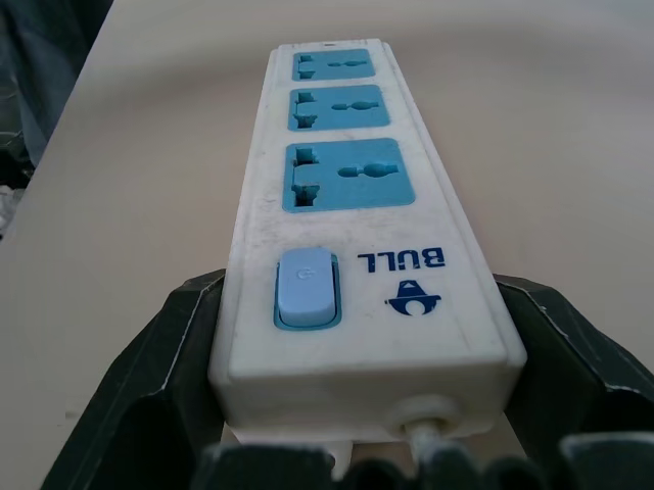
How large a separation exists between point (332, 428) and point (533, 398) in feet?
0.116

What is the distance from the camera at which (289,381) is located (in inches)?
2.63

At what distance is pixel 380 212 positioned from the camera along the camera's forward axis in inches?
3.65

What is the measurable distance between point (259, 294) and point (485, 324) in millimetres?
41

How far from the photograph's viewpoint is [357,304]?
7.4cm

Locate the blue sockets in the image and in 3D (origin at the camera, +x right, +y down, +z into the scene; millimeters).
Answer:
[345,173], at (7, -20, 111)

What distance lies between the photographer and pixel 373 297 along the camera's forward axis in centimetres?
7.5

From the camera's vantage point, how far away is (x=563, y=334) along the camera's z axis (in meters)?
0.063

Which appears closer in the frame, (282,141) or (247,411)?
(247,411)

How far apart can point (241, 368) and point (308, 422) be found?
1.7cm

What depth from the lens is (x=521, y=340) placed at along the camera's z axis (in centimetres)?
6.9

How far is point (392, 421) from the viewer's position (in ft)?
0.240

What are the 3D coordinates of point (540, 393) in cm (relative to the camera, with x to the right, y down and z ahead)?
(3.6, 2.5, 6.6)

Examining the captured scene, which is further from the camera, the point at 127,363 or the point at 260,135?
the point at 260,135

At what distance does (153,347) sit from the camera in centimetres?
6.3

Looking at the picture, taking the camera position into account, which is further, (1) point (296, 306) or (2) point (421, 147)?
(2) point (421, 147)

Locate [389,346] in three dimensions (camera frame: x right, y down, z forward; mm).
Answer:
(12, 17, 68)
